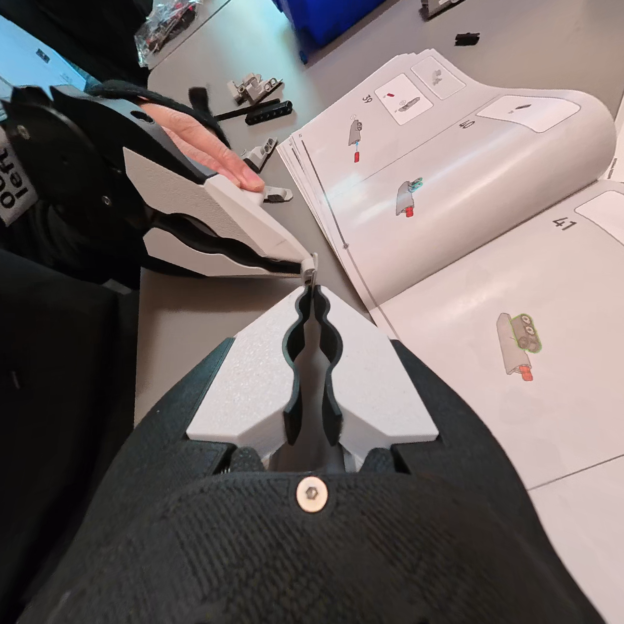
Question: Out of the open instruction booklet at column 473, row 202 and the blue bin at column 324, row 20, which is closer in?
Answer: The nearer one is the open instruction booklet.

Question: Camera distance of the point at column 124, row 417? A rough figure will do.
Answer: 22 cm, roughly.

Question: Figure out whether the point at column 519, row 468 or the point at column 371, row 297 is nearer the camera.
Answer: The point at column 519, row 468 is the nearer one.

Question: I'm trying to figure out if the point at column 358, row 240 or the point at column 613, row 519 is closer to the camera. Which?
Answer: The point at column 613, row 519 is closest.

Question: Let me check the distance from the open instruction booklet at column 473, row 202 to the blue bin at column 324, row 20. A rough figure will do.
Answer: Around 27 cm, point to point.

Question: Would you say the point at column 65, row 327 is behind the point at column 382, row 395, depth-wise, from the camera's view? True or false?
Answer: true

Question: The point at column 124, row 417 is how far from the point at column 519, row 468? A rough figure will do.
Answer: My estimate is 27 cm.

